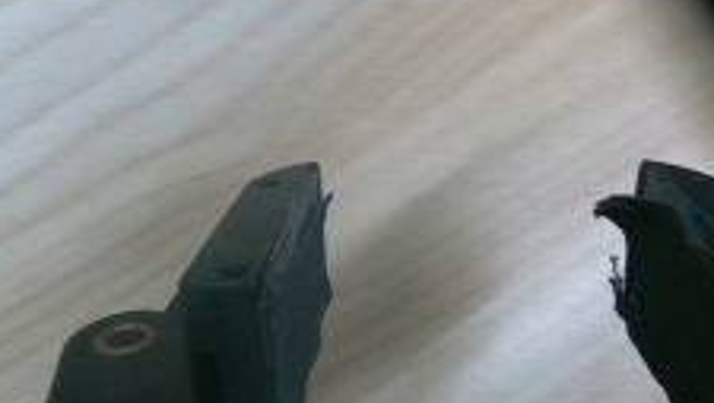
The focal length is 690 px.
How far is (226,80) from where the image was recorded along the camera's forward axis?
0.136 m

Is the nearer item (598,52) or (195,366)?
(195,366)

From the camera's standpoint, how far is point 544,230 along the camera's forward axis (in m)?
0.139

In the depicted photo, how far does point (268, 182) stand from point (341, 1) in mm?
51

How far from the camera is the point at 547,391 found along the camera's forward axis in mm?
136

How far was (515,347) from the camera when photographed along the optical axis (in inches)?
5.35

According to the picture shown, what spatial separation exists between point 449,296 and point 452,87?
0.042 meters

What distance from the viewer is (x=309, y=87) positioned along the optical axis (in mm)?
137

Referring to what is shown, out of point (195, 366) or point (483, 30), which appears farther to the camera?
point (483, 30)

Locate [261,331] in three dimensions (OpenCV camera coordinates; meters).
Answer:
(-0.010, 0.015, 0.078)

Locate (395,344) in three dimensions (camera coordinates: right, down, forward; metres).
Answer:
(0.008, 0.028, 0.134)

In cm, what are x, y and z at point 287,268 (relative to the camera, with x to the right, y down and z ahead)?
(-0.8, 0.8, 8.6)

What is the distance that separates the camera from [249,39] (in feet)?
0.450

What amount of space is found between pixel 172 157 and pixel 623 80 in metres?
0.093

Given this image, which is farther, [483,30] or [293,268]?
[483,30]

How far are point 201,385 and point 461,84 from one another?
0.084 meters

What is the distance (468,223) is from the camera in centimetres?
13.7

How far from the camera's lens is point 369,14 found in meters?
0.140

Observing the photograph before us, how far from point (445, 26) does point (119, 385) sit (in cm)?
9.9

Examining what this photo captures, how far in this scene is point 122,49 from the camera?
13.5 centimetres
